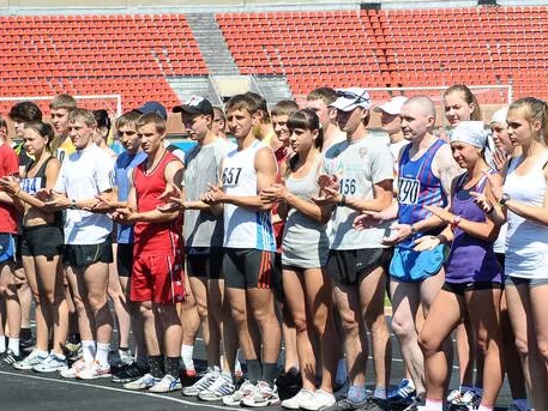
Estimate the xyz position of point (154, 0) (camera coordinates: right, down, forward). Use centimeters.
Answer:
(-479, -820, 6057)

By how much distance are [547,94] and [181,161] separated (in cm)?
4224

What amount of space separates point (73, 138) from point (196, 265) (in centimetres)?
174

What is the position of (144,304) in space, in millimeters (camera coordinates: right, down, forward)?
(-968, 744, 11333)

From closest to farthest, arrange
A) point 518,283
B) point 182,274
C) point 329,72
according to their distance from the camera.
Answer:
point 518,283, point 182,274, point 329,72

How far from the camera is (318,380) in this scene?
10.7m

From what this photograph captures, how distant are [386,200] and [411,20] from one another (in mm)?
48812

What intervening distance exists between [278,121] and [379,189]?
48.4 inches

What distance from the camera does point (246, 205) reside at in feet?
34.4

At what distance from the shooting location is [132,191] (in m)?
11.4

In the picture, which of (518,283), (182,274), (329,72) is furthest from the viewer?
(329,72)

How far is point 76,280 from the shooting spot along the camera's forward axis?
12.0 metres

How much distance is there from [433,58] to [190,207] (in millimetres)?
45184

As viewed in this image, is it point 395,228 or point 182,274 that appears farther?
point 182,274

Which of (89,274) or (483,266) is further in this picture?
(89,274)

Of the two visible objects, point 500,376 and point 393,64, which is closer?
point 500,376

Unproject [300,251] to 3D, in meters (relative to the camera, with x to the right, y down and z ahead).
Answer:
(0.18, 0.31, 10.31)

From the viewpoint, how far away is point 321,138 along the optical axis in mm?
10651

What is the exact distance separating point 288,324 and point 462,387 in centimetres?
147

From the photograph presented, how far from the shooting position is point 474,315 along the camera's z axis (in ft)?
31.0

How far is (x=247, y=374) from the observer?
11.3 metres

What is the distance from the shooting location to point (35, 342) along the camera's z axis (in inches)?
522

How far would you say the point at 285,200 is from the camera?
10.3m
